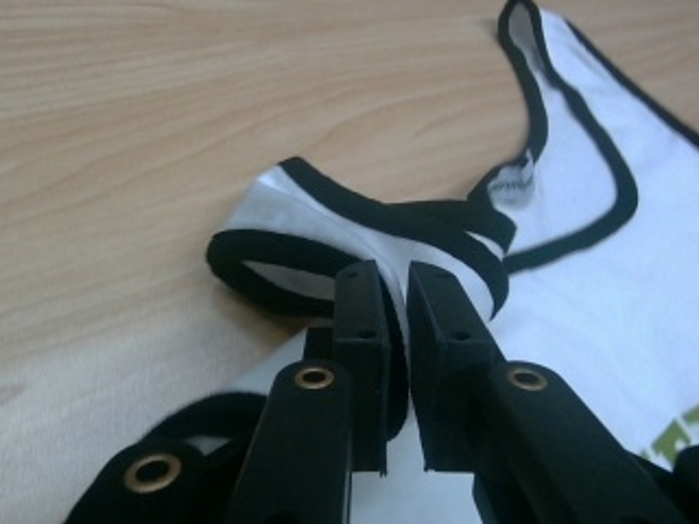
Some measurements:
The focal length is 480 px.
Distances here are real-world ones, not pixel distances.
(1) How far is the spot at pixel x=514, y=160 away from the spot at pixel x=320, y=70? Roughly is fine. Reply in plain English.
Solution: That's roughly 102 mm.
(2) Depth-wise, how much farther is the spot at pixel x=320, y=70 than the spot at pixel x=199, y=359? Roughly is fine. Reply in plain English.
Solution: by 89 mm
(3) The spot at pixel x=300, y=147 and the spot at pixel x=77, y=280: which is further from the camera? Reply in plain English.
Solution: The more distant is the spot at pixel x=300, y=147.
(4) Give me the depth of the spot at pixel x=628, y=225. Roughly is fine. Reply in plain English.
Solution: About 210 mm.
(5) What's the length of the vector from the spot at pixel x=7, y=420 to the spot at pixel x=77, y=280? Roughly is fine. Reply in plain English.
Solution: Roughly 44 mm in a straight line.
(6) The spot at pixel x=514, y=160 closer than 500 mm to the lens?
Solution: yes
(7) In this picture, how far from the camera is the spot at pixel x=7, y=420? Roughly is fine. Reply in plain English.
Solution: It's about 122 mm away.
